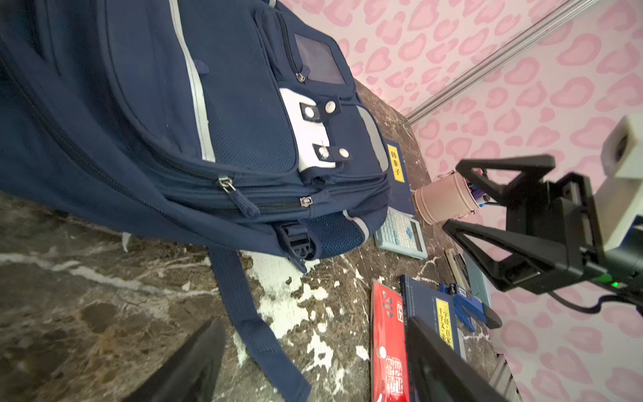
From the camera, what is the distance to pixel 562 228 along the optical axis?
0.612 ft

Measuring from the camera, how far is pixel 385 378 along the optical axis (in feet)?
0.917

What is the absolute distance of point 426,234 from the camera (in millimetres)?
547

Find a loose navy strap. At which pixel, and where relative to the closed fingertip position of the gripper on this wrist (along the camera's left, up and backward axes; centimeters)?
(250, 313), offset (5.5, -4.4, -10.9)

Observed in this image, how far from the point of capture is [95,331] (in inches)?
5.54

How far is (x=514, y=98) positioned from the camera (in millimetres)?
645

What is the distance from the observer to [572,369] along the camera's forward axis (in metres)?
0.521

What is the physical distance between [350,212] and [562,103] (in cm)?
69.8

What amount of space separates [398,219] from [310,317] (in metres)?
0.267

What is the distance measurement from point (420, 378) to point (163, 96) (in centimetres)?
21.2

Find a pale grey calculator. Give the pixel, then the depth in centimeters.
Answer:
[400,233], 42.1 centimeters

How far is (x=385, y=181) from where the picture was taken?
0.353 m

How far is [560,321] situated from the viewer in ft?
1.777

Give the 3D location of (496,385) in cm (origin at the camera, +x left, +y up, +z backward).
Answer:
(-41.3, -38.8, -50.4)

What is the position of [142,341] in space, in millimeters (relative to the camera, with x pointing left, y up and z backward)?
(116, -90, -153)

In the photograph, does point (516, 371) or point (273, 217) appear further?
point (516, 371)

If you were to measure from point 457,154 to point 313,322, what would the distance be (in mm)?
733

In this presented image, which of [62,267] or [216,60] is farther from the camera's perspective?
[216,60]

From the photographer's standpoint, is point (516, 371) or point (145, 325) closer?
point (145, 325)
